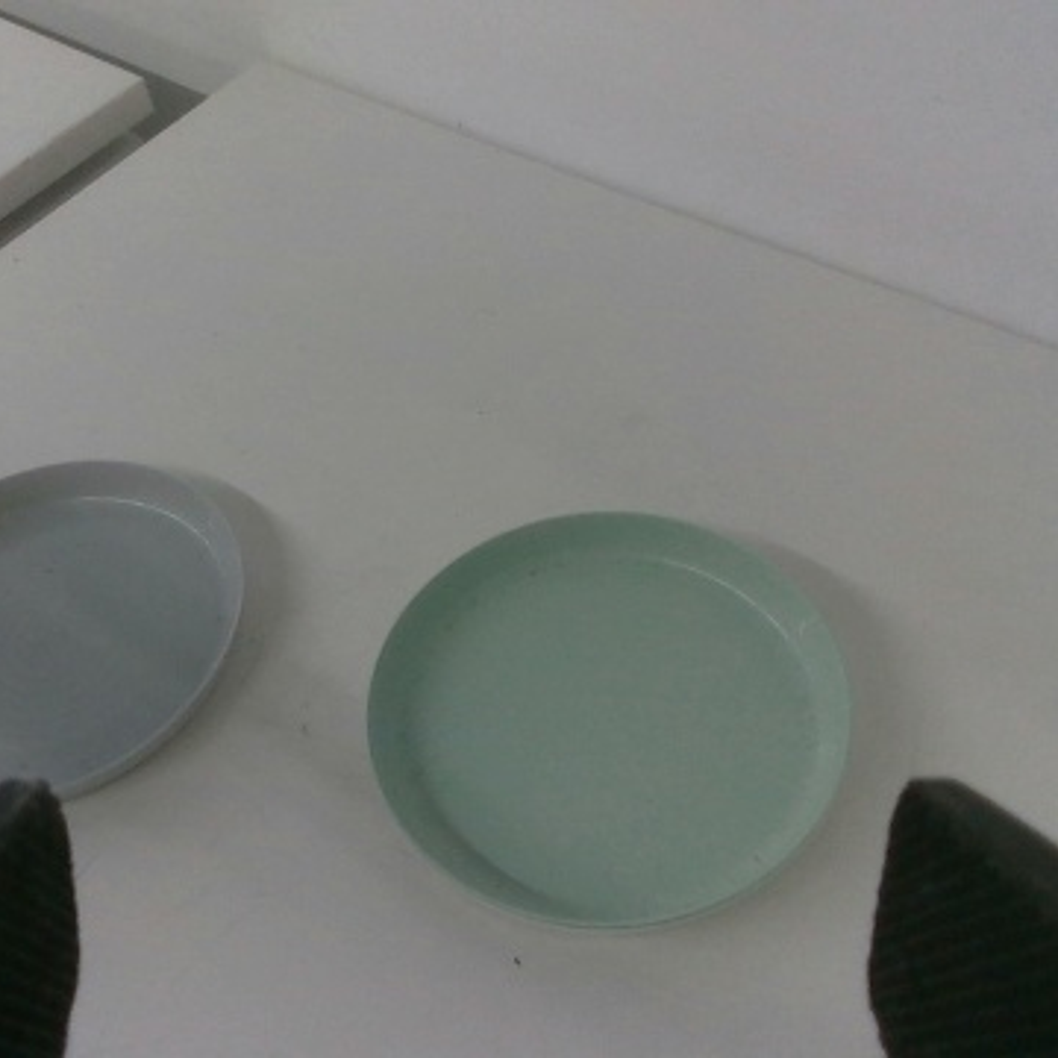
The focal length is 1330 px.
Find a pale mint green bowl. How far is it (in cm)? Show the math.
Pixel: (612, 695)
Edges: (368, 721), (850, 721)
Apparent span = 850 − 368 = 482 px
Actual span ≈ 18.5 cm
Depth = focal length × actual span / apparent span = 1330 × 18.5 / 482 = 51.0 cm
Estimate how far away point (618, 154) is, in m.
0.721
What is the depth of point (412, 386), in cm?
66.3
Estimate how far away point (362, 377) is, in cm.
67.3
